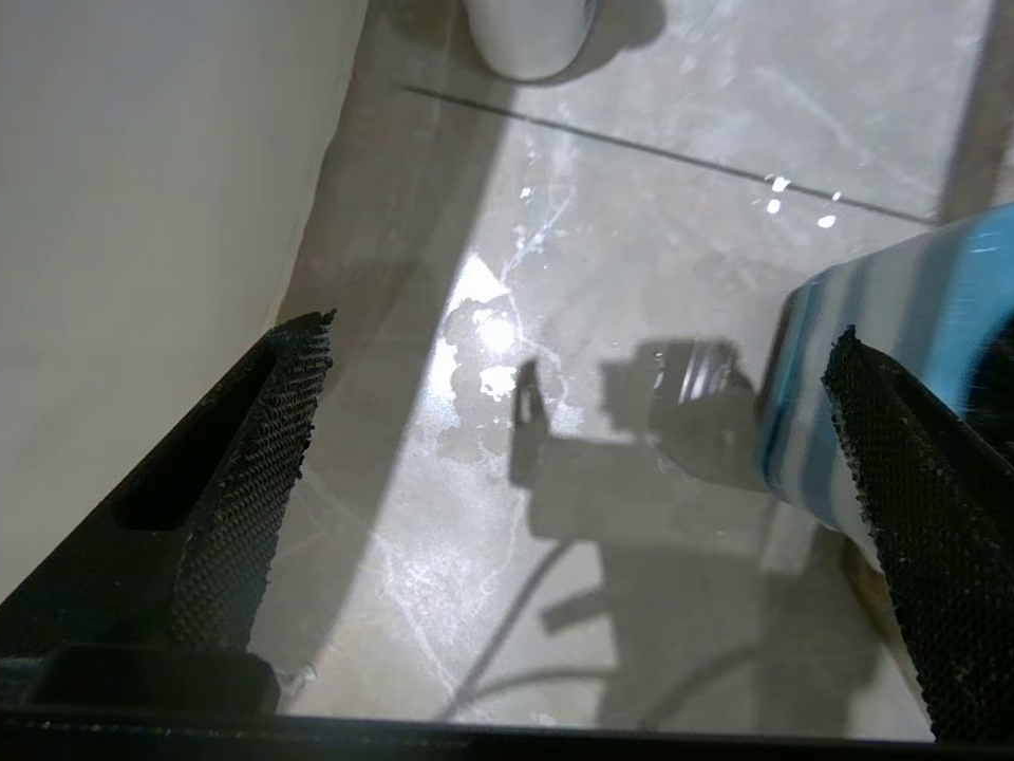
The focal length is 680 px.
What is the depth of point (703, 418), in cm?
35.9
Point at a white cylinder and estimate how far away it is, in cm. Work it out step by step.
Pixel: (536, 40)
Opposite edges: (474, 40), (583, 40)
Apparent span = 583 - 474 = 109 px
Physical span ≈ 5.4 cm
Distance = focal length * physical span / apparent span = 680 * 5.4 / 109 = 33.7 cm
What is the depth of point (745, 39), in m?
0.353
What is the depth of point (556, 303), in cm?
36.3
